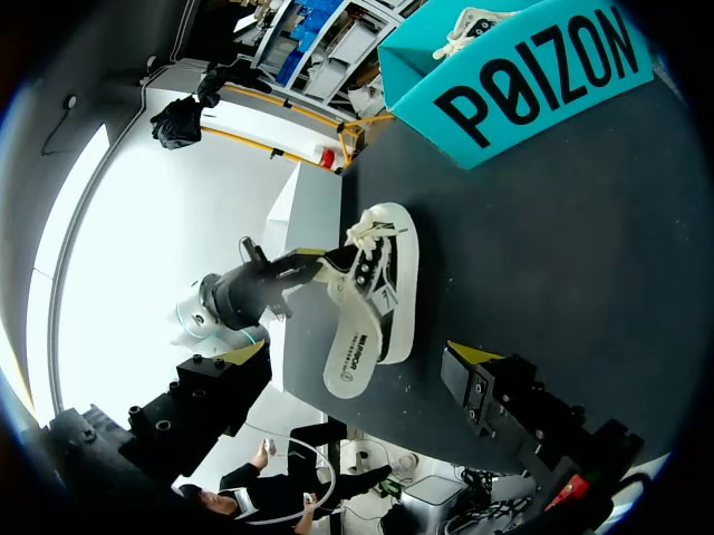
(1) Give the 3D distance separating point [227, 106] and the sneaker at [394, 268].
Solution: About 241.9 centimetres.
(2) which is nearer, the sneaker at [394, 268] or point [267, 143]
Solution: The sneaker at [394, 268].
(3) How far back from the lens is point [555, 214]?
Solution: About 18.7 centimetres.
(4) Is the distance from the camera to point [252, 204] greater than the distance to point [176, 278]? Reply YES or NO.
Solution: YES.
